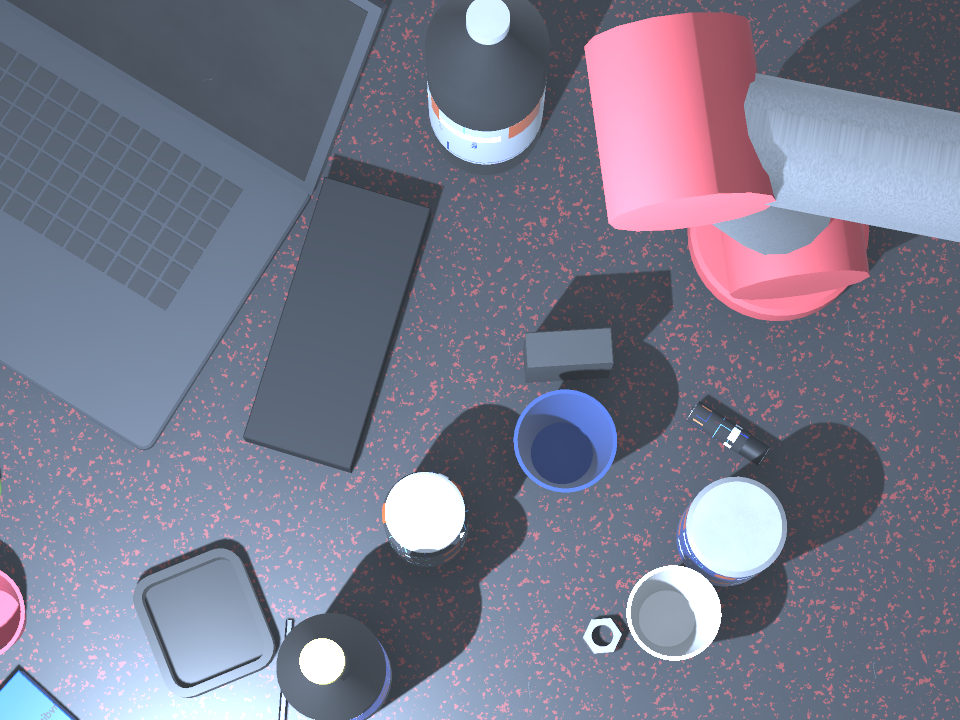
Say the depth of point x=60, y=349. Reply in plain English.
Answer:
Approximately 7.3 feet.
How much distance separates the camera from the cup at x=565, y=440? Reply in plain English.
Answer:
About 7.3 feet from the camera.
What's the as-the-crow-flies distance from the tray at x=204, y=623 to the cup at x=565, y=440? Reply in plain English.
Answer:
Roughly 1.0 feet.
